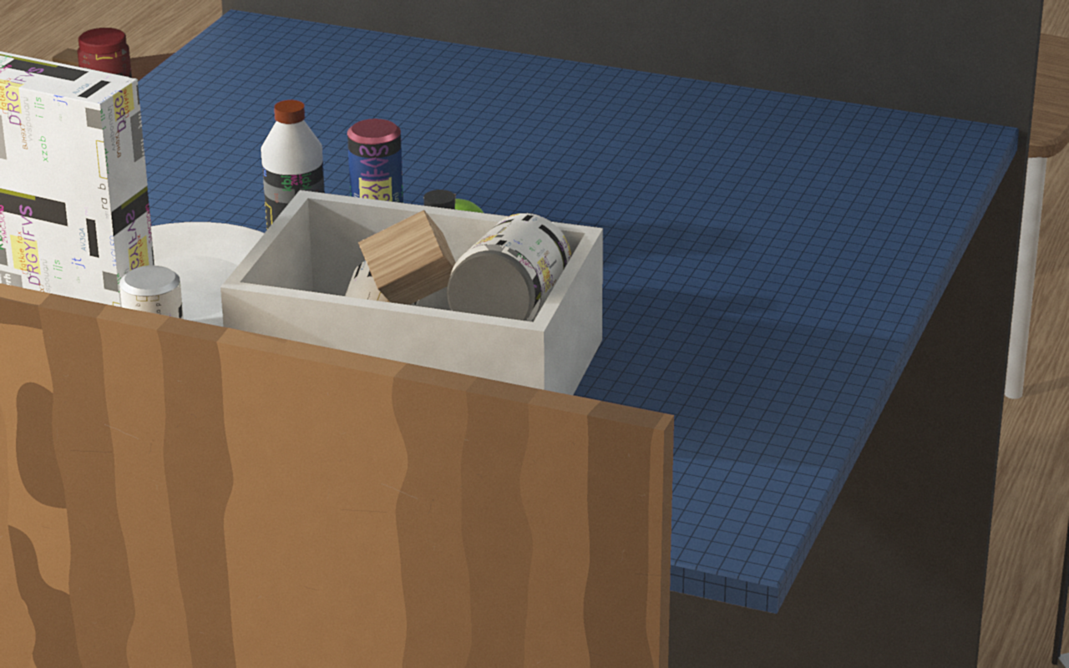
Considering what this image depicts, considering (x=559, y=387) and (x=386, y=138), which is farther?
(x=386, y=138)

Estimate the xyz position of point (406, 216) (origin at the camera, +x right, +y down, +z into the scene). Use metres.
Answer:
(-0.121, -0.111, 2.375)

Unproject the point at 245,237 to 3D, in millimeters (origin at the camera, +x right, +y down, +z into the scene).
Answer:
(-294, -98, 2555)

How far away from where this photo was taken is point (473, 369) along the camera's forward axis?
2210mm

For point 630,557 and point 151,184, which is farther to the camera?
point 151,184

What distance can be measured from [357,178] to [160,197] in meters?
0.275

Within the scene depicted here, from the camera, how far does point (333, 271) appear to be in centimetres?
242.9

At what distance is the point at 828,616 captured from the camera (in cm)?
321.6

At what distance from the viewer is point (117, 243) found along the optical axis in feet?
7.367

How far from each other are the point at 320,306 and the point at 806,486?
45.5 cm

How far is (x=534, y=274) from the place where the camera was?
87.59 inches

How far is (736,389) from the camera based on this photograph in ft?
7.601

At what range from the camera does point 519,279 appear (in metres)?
2.210

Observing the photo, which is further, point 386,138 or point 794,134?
point 794,134

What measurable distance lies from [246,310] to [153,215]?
1.379 ft

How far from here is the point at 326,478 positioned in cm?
172.4

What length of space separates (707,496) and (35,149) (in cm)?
66.8
